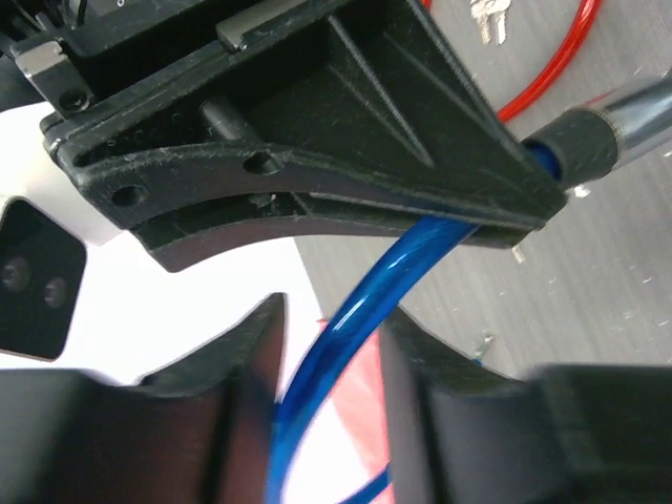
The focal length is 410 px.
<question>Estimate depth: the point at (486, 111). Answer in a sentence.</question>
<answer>That's 11.6 cm.</answer>
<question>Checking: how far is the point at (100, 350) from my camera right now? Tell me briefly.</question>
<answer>Close to 61.3 cm.</answer>
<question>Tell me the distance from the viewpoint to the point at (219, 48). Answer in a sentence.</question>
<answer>The point at (219, 48) sits about 10.4 cm away.</answer>
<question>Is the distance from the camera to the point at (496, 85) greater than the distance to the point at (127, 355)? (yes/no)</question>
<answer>No</answer>
